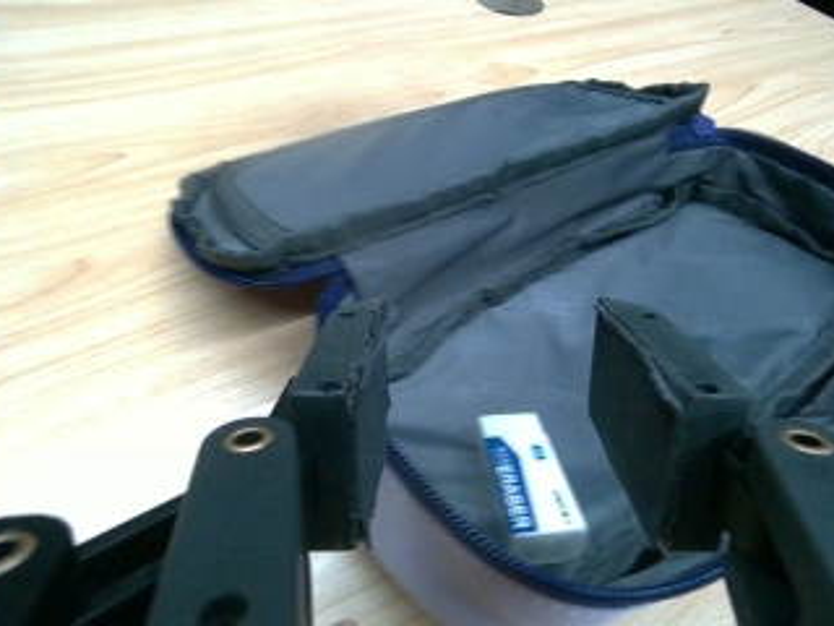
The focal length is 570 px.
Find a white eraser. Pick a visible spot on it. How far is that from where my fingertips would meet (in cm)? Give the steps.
Where the fingertips would meet: pixel (486, 345), depth ≈ 11.2 cm
White eraser: pixel (548, 530), depth ≈ 13.1 cm
Forward = object depth - fingertip depth = 13.1 - 11.2 = 1.9 cm
Right of the fingertips ≈ 1.6 cm
Down from the fingertips ≈ 4.4 cm
Distance = sqrt(forward^2 + right^2 + down^2) = sqrt(1.9^2 + 1.6^2 + 4.4^2) = 5.1 cm
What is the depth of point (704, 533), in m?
0.075
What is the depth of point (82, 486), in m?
0.156
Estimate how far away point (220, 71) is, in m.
0.299
